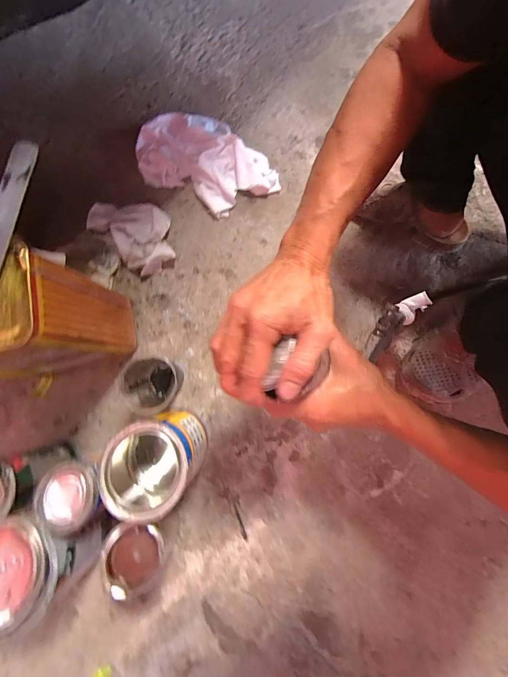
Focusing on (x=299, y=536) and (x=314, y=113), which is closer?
(x=299, y=536)

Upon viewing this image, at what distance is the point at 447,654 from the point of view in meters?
0.491

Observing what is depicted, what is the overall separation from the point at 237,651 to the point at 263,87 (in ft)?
3.180

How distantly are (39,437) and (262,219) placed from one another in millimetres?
523

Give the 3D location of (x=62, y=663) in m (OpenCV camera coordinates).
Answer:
(-0.250, 0.415, 0.519)

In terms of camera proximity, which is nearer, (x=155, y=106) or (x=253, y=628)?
(x=253, y=628)

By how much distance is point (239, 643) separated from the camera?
0.516 meters

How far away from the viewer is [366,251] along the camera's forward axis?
576 mm

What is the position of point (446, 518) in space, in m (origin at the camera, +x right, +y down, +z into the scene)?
(0.292, 0.256, 0.509)

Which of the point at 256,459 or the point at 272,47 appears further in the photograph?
the point at 272,47

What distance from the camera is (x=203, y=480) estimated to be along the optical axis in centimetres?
53.4

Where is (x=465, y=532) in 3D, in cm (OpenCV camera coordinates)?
(31.4, 27.1, 50.3)

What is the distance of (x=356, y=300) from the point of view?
555 millimetres

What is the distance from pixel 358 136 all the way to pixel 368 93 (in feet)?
0.132

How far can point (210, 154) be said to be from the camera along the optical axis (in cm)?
55.5

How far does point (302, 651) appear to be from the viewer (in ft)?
1.683

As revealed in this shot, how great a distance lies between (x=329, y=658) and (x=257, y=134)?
2.835 ft

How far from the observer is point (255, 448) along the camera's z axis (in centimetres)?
53.7

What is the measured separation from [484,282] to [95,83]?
2.916 feet

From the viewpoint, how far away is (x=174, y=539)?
0.529 meters

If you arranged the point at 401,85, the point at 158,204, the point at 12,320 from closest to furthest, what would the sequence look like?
the point at 401,85 < the point at 12,320 < the point at 158,204

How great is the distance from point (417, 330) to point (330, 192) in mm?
387

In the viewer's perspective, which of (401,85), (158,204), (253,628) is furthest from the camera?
(158,204)
